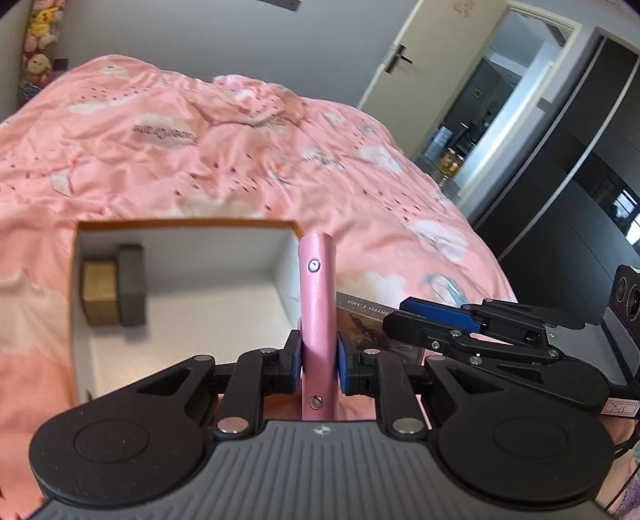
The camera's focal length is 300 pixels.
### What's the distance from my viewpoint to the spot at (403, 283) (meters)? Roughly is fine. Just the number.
0.48

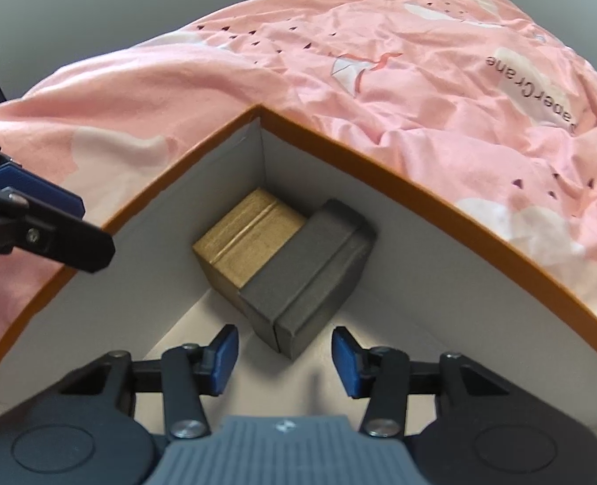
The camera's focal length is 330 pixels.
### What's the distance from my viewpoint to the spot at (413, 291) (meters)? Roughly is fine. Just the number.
0.19

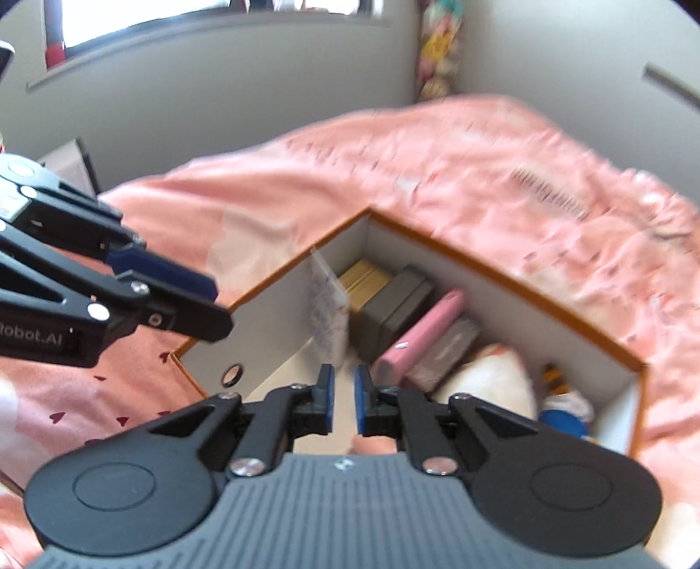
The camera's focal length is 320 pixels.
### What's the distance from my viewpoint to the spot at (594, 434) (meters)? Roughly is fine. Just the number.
0.21

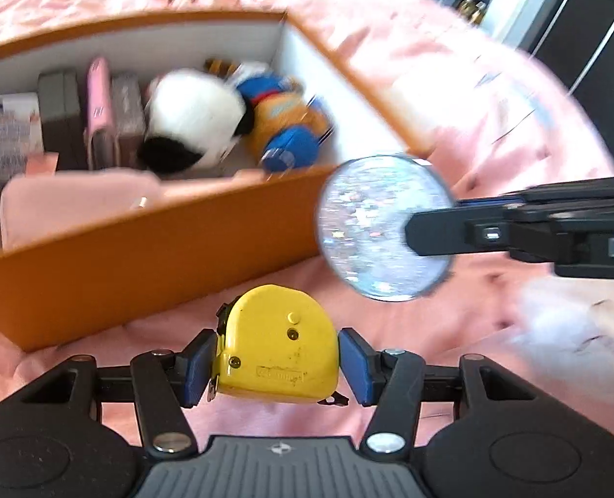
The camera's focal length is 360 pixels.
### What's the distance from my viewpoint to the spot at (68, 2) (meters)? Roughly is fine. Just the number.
0.41

